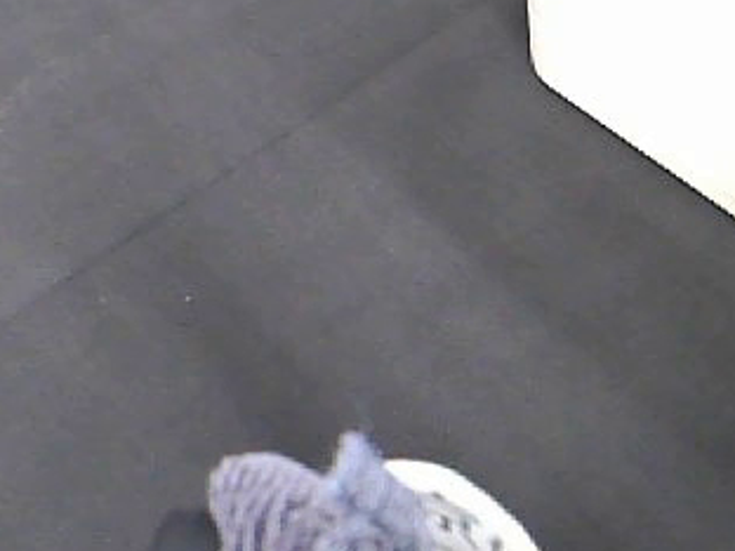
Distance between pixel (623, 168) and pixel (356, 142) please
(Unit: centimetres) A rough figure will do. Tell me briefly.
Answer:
The direct distance between pixel (623, 168) and pixel (356, 142) works out to 13 centimeters.
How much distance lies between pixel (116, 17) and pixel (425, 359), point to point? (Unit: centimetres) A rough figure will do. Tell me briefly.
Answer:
The actual distance between pixel (116, 17) and pixel (425, 359) is close to 28 centimeters.
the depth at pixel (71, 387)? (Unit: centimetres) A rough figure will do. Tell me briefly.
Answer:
Pixel (71, 387) is at a depth of 52 centimeters.
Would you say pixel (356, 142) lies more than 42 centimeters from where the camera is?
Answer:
Yes.
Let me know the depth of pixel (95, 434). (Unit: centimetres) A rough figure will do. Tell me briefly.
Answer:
The distance from the camera to pixel (95, 434) is 51 centimeters.
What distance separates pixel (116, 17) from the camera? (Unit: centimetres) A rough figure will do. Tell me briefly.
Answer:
Measured from the camera, pixel (116, 17) is 65 centimeters away.
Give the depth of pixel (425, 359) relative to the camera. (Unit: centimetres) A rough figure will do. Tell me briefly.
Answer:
Measured from the camera, pixel (425, 359) is 51 centimeters away.
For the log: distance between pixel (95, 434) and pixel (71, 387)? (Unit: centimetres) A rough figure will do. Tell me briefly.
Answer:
In the real scene, pixel (95, 434) and pixel (71, 387) are separated by 3 centimeters, point to point.
